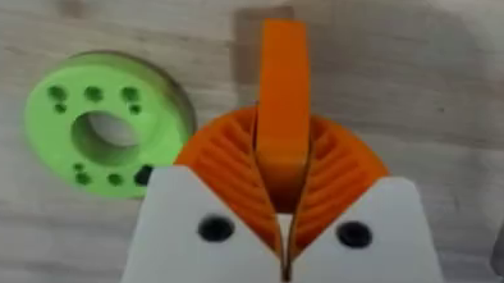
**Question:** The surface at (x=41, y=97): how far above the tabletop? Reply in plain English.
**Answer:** It's 1.9 cm up.

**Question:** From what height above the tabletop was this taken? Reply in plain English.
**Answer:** It's 22.7 cm up.

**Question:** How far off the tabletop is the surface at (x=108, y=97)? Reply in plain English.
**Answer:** Its height is 2.0 cm.

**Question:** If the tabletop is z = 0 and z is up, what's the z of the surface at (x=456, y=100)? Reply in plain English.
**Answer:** It's 0.0 cm up.

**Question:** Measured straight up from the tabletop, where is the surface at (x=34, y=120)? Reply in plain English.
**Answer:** It's 1.9 cm up.

